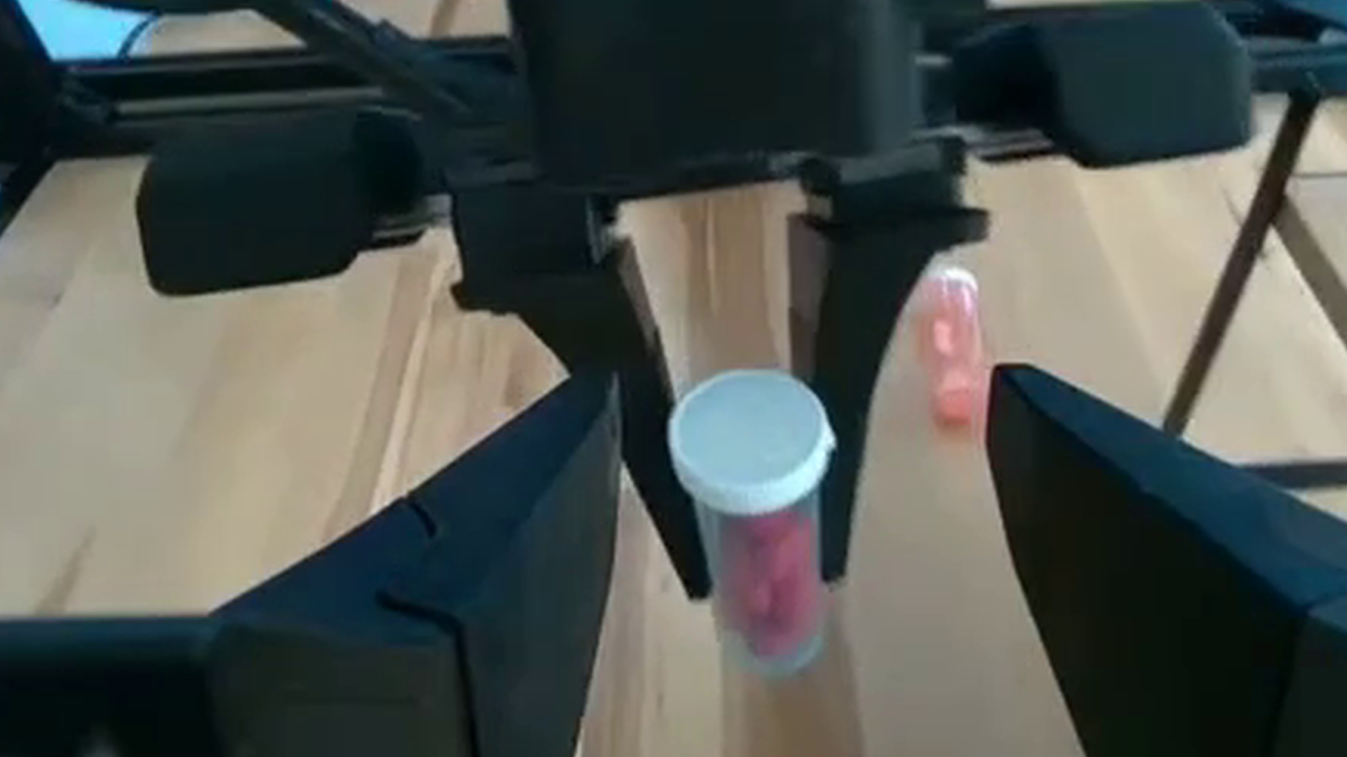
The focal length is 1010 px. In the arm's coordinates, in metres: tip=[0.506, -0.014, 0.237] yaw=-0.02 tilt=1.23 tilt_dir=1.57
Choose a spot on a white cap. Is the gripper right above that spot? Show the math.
White cap: pixel (755, 488)
Spot straight below the gripper: below the picture
Gap right in the picture ≈ -0.008 m
Gap up in the picture ≈ 0.024 m
Picture right, in the arm's axes = (cos(yaw), sin(yaw)) = (cos(-0.02), sin(-0.02)) = (1.000, -0.020)
Picture up, in the arm's axes = (-sin(yaw), cos(yaw)) = (0.020, 1.000)
Move = gap right × picture right + gap up × picture up = -0.008 × (1.000, -0.020) + 0.024 × (0.020, 1.000) = (-0.008, 0.024) m
New position = tip + move = (0.506, -0.014) + (-0.008, 0.024) = (0.498, 0.010) m
Length of the move = √((-0.008)² + 0.024²) = 0.025 m
Lined up (within 0.02 m)? 0.025 ≥ 0.02, so no
